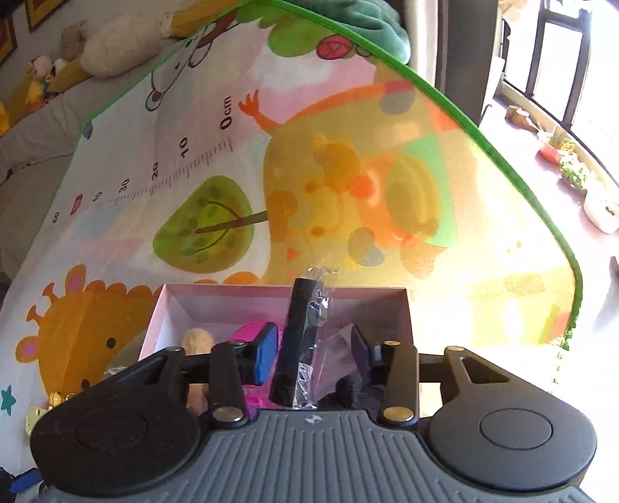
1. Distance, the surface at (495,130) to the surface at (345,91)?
approx 2.171 meters
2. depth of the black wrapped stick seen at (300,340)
Roughly 0.125 meters.
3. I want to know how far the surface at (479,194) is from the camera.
The depth is 0.228 meters.
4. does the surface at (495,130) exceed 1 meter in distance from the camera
yep
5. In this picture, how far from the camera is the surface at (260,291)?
About 0.215 meters from the camera.
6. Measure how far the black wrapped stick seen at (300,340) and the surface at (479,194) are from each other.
Around 0.212 meters.
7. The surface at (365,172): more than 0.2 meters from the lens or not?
yep
